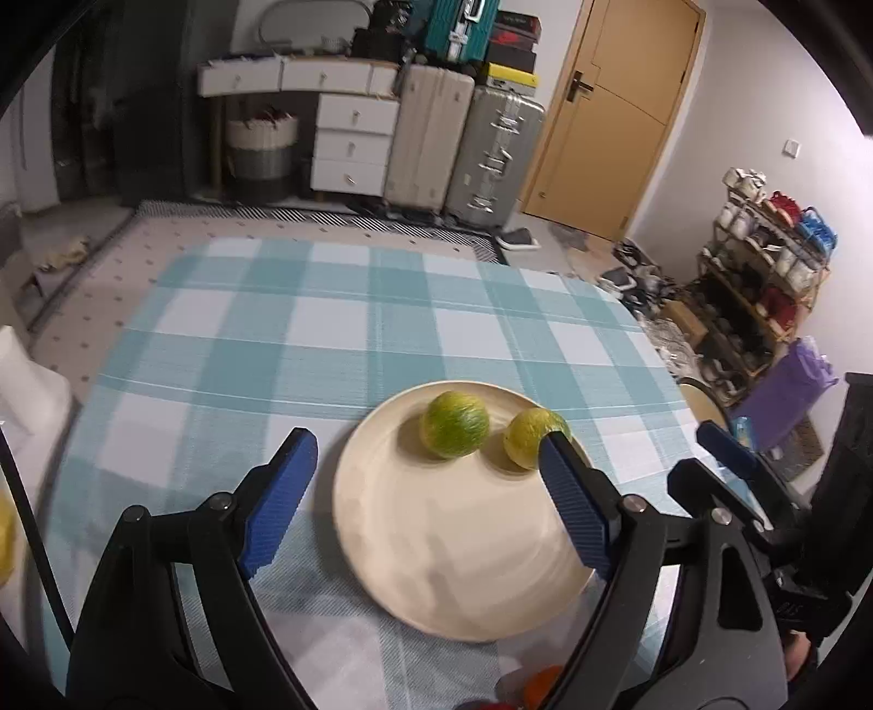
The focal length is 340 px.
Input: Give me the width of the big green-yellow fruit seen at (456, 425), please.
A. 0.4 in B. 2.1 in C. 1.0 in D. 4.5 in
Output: B.
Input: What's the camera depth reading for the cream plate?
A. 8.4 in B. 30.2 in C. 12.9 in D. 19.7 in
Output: A.
